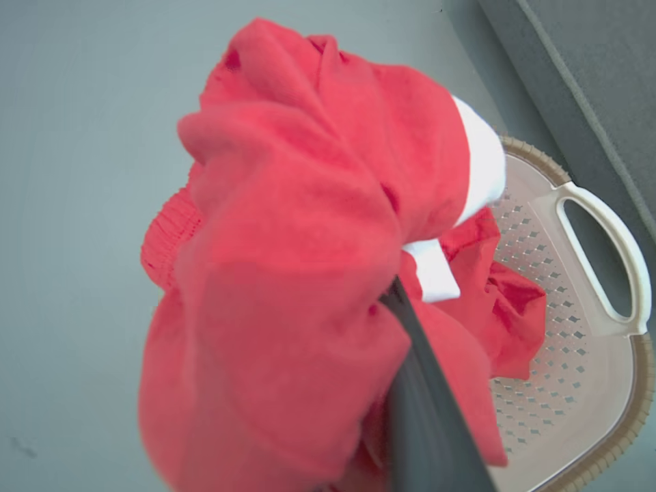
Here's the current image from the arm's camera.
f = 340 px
Between point <588, 469> and point <14, 137>, the nearer to the camera turns out to be point <588, 469>.
Relative to the camera, point <514, 42> sits at a depth of 36.1 cm.
From point <588, 469> to point <588, 65> it is 32.2 cm.
The depth of point <105, 324> is 35.7 cm.
Of point <60, 214> and point <588, 65>, the one with the larger depth is point <60, 214>.
A straight line from point <514, 42> to point <105, 324> would be 54.9 cm long.
Looking through the camera, point <108, 184> is about 38.5 cm away.
